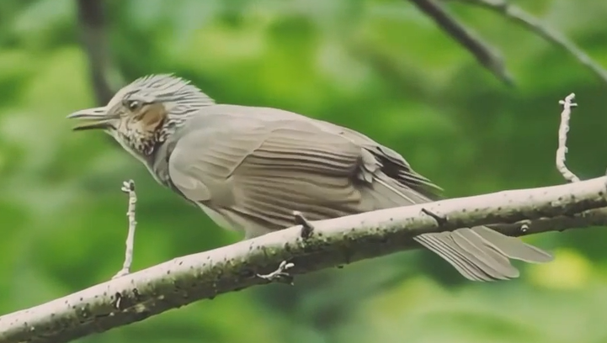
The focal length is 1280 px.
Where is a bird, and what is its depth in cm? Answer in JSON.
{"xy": [279, 168], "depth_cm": 64.2}
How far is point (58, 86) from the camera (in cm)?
93.4
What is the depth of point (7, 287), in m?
0.91
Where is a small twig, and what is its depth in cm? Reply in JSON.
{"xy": [131, 228], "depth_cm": 61.7}
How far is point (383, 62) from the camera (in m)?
0.91
